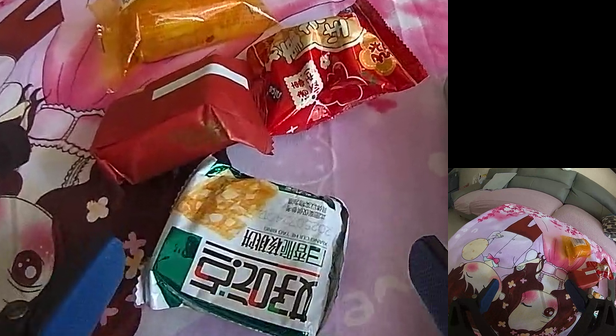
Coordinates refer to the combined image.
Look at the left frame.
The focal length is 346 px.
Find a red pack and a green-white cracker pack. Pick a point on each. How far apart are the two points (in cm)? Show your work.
Red pack: pixel (178, 132), depth ≈ 13.1 cm
Green-white cracker pack: pixel (251, 253), depth ≈ 11.2 cm
Gap in the image plane ≈ 5.0 cm
Depth gap = 13.1 - 11.2 = 1.9 cm
Distance = sqrt(gap in the image plane^2 + depth gap^2) = sqrt(5.0^2 + 1.9^2) = 5.3 cm
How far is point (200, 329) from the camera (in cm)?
11.6
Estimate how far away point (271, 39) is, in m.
0.17
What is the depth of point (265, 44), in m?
0.18
